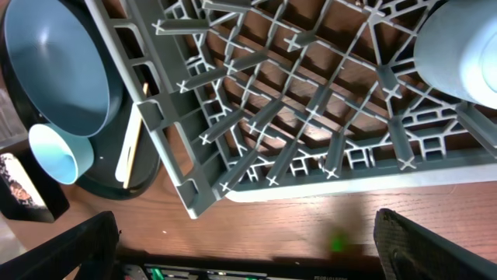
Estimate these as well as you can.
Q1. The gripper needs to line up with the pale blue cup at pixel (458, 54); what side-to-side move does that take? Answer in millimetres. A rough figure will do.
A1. right 119

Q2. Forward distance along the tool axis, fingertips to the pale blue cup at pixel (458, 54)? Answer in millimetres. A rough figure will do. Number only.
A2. 77

